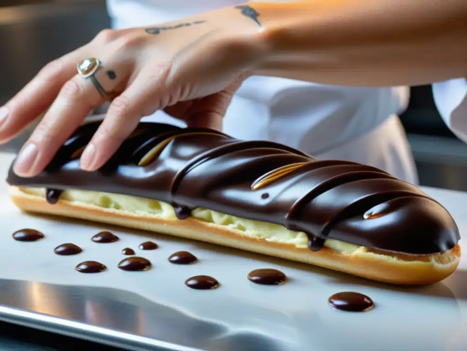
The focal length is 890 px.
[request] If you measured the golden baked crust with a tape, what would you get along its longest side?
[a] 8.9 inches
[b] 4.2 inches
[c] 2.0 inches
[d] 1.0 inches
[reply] [a] 8.9 inches
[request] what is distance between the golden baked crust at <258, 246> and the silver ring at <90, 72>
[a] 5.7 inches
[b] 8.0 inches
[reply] [a] 5.7 inches
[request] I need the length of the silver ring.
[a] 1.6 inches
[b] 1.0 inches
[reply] [b] 1.0 inches
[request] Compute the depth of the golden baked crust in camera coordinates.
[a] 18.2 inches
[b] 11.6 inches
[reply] [a] 18.2 inches
